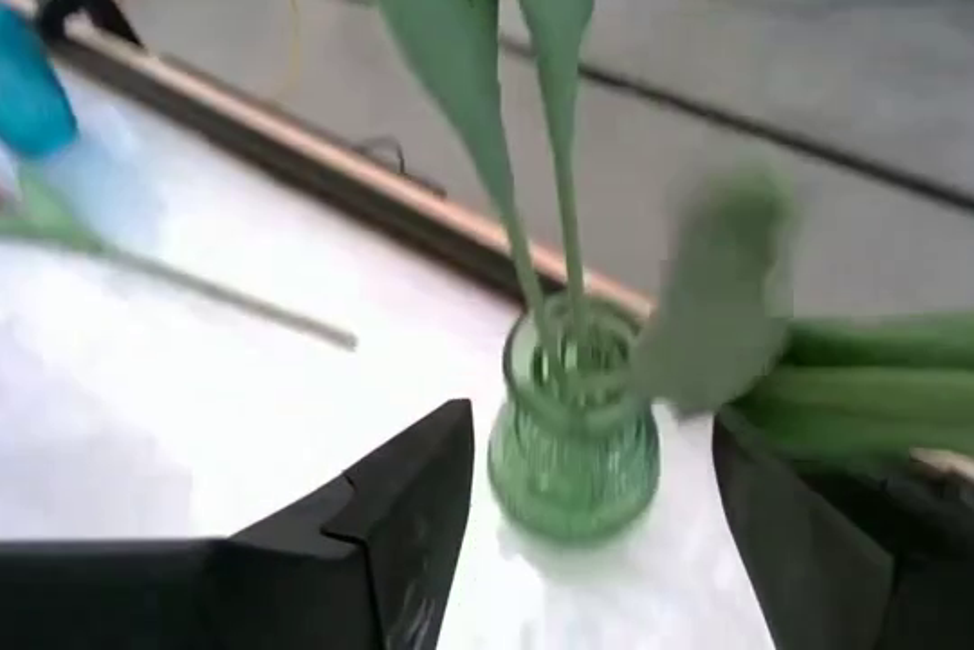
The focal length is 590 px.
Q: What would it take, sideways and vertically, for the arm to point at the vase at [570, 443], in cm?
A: left 0.0 and down 5.6
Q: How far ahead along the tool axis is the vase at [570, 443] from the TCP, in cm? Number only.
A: 8.7
